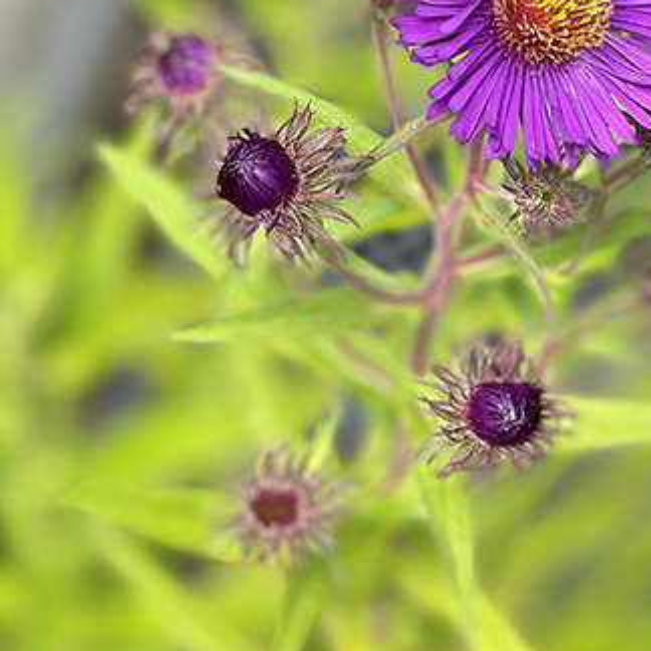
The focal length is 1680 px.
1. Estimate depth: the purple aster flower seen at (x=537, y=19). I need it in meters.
The purple aster flower seen at (x=537, y=19) sits 0.175 meters from the camera.
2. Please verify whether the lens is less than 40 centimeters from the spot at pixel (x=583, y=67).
yes
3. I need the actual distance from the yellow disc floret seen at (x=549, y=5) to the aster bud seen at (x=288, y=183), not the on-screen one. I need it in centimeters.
The real-world distance between the yellow disc floret seen at (x=549, y=5) and the aster bud seen at (x=288, y=183) is approximately 3.3 centimeters.
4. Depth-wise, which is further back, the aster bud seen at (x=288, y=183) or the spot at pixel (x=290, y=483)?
Of the aster bud seen at (x=288, y=183) and the spot at pixel (x=290, y=483), the camera is farther from the spot at pixel (x=290, y=483).
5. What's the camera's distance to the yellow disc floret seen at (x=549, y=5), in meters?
The yellow disc floret seen at (x=549, y=5) appears at a camera distance of 0.176 meters.
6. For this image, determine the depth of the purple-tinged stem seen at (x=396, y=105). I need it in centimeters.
The camera is separated from the purple-tinged stem seen at (x=396, y=105) by 18.0 centimeters.
